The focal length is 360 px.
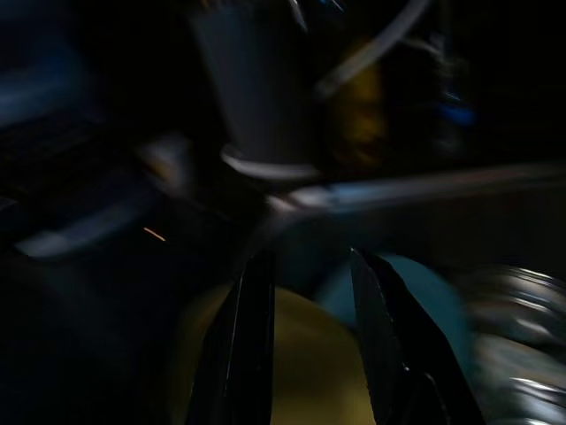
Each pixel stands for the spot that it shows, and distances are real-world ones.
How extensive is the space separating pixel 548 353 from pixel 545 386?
0.191ft

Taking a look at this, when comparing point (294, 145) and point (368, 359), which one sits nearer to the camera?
point (368, 359)

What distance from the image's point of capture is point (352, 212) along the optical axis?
19.11 inches

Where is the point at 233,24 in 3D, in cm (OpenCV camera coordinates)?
(-5.4, -21.3, 41.9)

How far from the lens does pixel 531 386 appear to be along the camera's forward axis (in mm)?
358

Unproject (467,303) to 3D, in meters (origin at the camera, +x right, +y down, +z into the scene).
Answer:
(0.247, 0.128, 0.465)

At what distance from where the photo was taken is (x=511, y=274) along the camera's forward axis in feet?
1.549

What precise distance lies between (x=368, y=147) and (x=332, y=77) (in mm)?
112

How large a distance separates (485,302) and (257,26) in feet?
1.479

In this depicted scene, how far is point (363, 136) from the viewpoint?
51.6cm

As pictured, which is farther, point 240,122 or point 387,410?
point 240,122

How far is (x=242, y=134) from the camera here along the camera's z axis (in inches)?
18.95

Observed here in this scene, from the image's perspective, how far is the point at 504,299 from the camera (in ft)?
1.502

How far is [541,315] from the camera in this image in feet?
1.423

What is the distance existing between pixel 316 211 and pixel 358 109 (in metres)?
0.154

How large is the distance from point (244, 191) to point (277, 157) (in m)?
0.090

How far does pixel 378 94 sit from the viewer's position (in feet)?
1.584

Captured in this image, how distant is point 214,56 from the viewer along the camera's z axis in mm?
445

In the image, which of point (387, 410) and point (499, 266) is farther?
point (499, 266)

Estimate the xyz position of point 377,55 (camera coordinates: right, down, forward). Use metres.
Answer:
(0.120, -0.185, 0.439)

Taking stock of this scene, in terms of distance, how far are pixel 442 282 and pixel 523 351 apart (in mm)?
112
